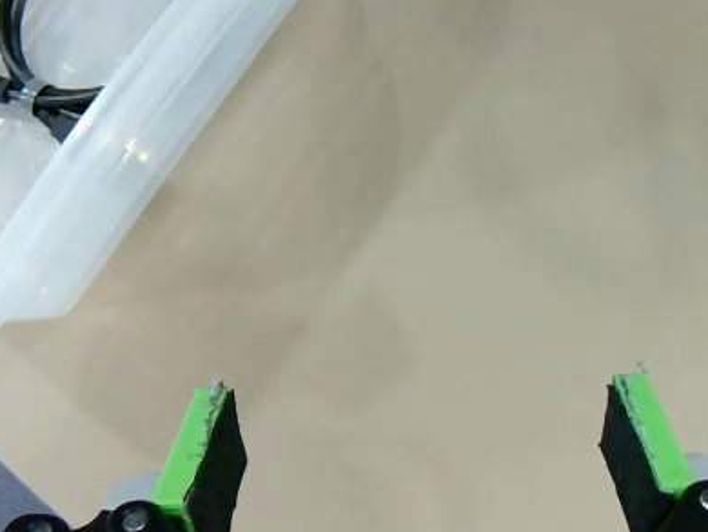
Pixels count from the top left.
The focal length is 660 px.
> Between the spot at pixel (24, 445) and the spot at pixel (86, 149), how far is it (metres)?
0.197 metres
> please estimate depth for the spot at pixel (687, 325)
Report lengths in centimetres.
31.6 centimetres
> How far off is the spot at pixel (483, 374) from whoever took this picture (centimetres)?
32.2 centimetres
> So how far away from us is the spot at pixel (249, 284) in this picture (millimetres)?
338 millimetres
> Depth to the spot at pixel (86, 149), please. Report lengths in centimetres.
23.7 centimetres
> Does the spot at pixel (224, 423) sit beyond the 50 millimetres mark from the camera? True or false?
True
